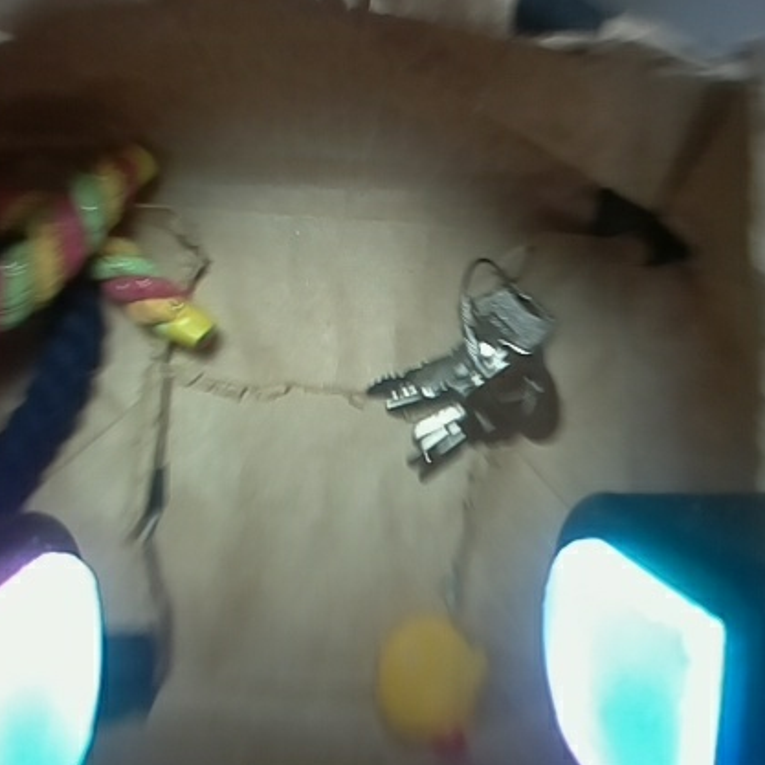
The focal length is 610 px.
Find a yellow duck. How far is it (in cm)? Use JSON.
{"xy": [430, 672], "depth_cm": 16.5}
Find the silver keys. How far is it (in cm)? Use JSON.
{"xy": [468, 376], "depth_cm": 20.2}
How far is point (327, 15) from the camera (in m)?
0.149
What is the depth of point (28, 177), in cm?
19.8
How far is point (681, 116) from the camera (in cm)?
11.6
